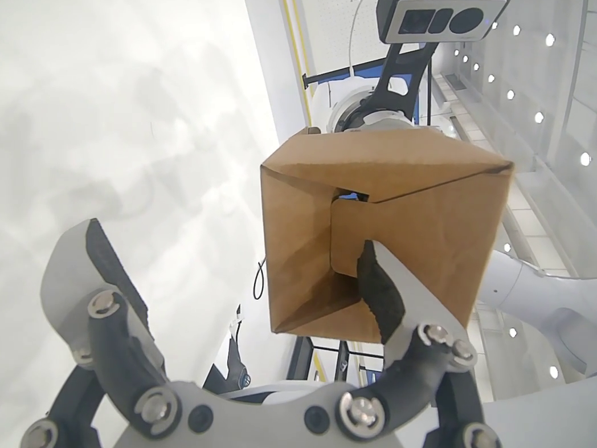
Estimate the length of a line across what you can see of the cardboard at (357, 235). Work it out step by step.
True size ~ 9.7 cm
Edges: (265, 237), (495, 234)
Size in pixels = sqrt((495 - 265)**2 + (237 - 234)**2) = 230 px
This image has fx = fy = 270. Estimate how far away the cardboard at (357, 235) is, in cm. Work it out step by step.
Depth = focal length * true size / size in pixels = 270 * 9.7 / 230 = 11.4 cm
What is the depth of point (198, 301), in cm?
35.2
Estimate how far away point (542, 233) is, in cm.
426.3
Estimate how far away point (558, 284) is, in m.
0.38
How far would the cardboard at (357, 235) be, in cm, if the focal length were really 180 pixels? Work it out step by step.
Depth = focal length * true size / size in pixels = 180 * 9.7 / 230 = 7.6 cm
